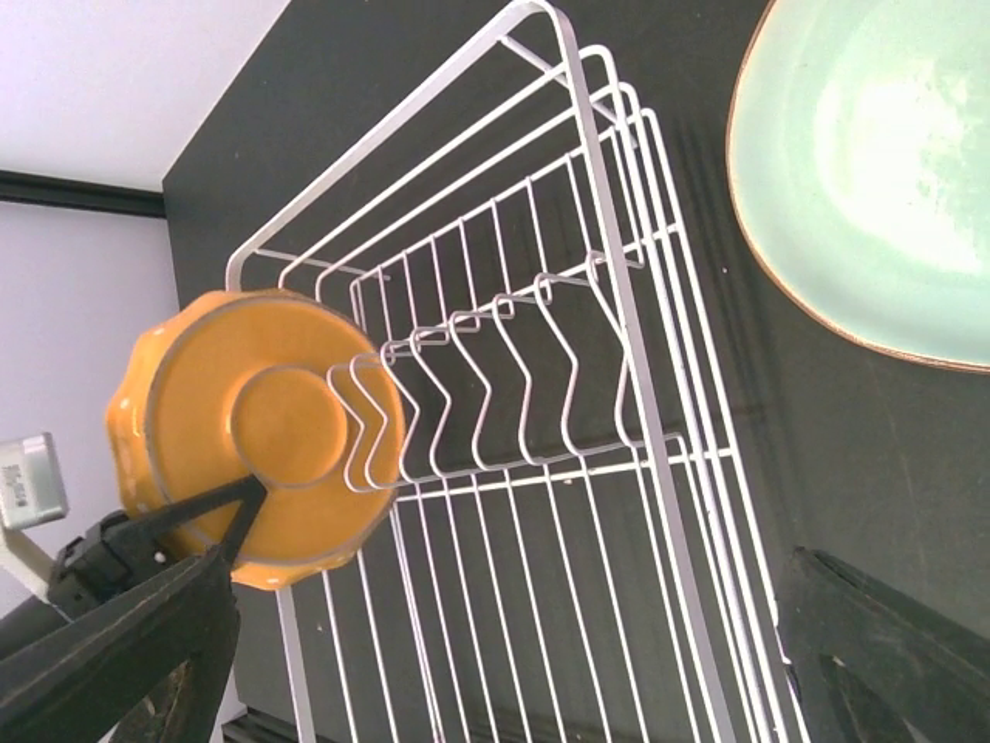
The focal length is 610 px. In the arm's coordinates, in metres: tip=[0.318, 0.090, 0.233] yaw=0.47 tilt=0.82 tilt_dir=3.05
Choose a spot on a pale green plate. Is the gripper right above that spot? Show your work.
Pale green plate: pixel (860, 116)
Where the gripper would land: (858, 429)
Offset right in the image ~ 0.001 m
Offset up in the image ~ 0.130 m
Image right, in the arm's axes = (cos(yaw), sin(yaw)) = (cos(0.47), sin(0.47)) = (0.892, 0.453)
Image up, in the arm's axes = (-sin(yaw), cos(yaw)) = (-0.453, 0.892)
Move = offset right * image right + offset up * image up = 0.001 * (0.892, 0.453) + 0.130 * (-0.453, 0.892) = (-0.058, 0.116) m
Goal = tip + move = (0.318, 0.090) + (-0.058, 0.116) = (0.260, 0.206) m
Distance to move = sqrt((-0.058)**2 + 0.116**2) = 0.130 m
Lined up (within 0.02 m)? 0.130 >= 0.02, so no
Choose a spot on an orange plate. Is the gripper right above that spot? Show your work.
Orange plate: pixel (225, 398)
Where the gripper would land: (858, 429)
Offset right in the image ~ -0.295 m
Offset up in the image ~ 0.005 m
Image right, in the arm's axes = (cos(yaw), sin(yaw)) = (cos(0.47), sin(0.47)) = (0.892, 0.453)
Image up, in the arm's axes = (-sin(yaw), cos(yaw)) = (-0.453, 0.892)
Move = offset right * image right + offset up * image up = -0.295 * (0.892, 0.453) + 0.005 * (-0.453, 0.892) = (-0.265, -0.129) m
Goal = tip + move = (0.318, 0.090) + (-0.265, -0.129) = (0.053, -0.039) m
Distance to move = sqrt((-0.265)**2 + (-0.129)**2) = 0.295 m
Lined up (within 0.02 m)? 0.295 >= 0.02, so no
